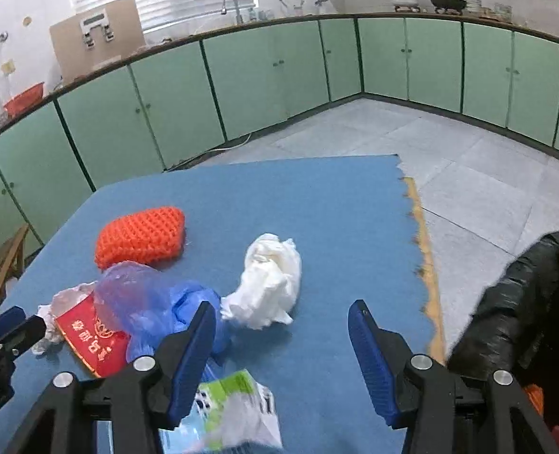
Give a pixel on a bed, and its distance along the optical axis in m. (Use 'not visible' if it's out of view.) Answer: not visible
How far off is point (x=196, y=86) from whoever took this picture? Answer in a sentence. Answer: The distance between the lens and point (x=196, y=86) is 1.48 meters.
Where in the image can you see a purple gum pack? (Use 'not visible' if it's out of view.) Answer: not visible
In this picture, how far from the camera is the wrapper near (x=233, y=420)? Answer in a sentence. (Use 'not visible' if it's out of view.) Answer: From the viewpoint of this photo, the wrapper near (x=233, y=420) is 0.14 meters away.
